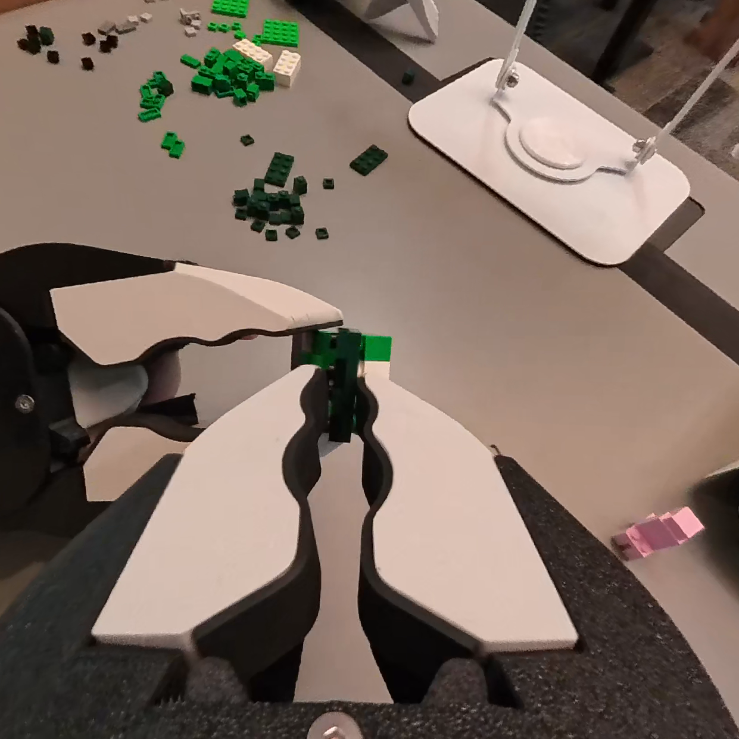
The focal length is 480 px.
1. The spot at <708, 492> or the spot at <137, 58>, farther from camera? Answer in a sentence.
For the spot at <708, 492> versus the spot at <137, 58>, the deeper object is the spot at <137, 58>.
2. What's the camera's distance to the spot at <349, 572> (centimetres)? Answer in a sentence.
From the lens, the spot at <349, 572> is about 24.7 centimeters away.
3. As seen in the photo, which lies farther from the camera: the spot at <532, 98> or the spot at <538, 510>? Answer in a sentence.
Depth comparison of the spot at <532, 98> and the spot at <538, 510>: the farther is the spot at <532, 98>.
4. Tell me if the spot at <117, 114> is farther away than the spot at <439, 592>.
yes
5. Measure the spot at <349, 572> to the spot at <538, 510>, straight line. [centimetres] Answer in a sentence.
The spot at <538, 510> lies at a distance from the spot at <349, 572> of about 18.9 centimeters.
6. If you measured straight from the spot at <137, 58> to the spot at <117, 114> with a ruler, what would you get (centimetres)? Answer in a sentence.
distance from the spot at <137, 58> to the spot at <117, 114> is roughly 7.3 centimeters
